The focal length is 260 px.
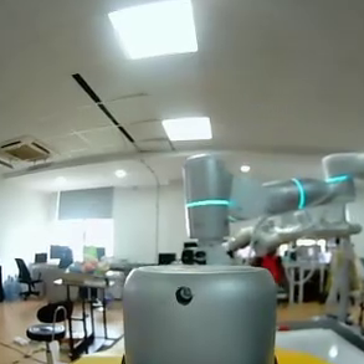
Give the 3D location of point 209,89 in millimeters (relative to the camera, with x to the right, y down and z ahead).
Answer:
(267, -987, 2674)

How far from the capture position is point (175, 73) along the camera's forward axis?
241.9 cm

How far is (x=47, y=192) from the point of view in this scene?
5.700 metres

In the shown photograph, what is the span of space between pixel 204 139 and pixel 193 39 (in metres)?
2.083

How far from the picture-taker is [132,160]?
14.500 feet

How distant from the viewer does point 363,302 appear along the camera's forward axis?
77.08 inches

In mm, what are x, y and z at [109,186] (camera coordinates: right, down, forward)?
(-1492, 66, 5348)

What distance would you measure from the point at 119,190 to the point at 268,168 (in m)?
2.924

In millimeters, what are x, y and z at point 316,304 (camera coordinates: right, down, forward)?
(2180, 1921, 3520)

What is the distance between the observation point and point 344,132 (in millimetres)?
3186

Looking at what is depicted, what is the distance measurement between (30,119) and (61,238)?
3010mm

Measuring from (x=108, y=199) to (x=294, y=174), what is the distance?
3726mm

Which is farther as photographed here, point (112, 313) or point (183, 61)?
point (112, 313)

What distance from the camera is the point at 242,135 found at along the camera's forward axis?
3.709 meters

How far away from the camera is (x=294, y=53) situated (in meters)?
1.985

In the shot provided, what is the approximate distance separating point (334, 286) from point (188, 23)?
2.478m

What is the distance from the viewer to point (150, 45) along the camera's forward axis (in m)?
1.936

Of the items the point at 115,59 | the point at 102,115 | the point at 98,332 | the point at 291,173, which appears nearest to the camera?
the point at 115,59

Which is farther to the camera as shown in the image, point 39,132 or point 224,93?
point 39,132

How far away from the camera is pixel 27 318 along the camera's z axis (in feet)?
9.614

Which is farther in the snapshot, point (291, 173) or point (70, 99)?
point (291, 173)

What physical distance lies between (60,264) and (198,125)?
345.8 cm

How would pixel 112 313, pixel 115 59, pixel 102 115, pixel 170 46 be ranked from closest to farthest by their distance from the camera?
pixel 170 46 < pixel 115 59 < pixel 102 115 < pixel 112 313
